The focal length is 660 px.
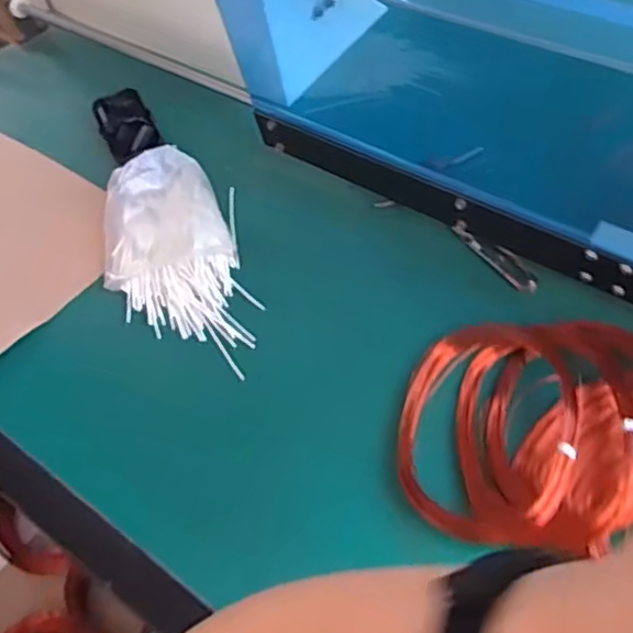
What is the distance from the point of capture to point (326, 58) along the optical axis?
2.287 feet

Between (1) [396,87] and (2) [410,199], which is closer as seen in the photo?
(2) [410,199]

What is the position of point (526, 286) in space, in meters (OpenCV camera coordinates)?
(0.177, -0.030, 0.530)

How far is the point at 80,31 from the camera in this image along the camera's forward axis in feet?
2.721

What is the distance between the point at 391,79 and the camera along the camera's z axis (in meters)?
0.682

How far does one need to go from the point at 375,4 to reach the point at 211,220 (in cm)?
33.5

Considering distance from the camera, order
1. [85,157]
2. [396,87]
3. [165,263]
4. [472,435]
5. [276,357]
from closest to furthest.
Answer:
[472,435] → [276,357] → [165,263] → [396,87] → [85,157]

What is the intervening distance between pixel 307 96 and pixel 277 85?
39 mm

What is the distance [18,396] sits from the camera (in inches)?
22.11

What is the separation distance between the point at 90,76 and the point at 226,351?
1.615 feet

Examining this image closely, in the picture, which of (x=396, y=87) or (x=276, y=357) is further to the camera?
(x=396, y=87)

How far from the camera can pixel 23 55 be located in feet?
2.669

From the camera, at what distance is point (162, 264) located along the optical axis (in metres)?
0.603

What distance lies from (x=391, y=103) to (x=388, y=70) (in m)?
0.057

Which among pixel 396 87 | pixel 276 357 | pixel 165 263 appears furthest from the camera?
pixel 396 87

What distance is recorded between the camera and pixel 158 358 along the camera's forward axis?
1.846 feet

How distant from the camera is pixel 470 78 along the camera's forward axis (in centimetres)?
68.4

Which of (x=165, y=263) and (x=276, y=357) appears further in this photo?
(x=165, y=263)

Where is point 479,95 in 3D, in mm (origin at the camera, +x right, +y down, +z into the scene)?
(178, -243, 665)

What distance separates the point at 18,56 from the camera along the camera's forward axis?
811 millimetres

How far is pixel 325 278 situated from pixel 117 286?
184 millimetres

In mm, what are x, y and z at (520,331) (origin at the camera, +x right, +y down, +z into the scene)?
(162, 7, 508)

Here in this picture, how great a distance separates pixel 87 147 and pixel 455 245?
504 millimetres
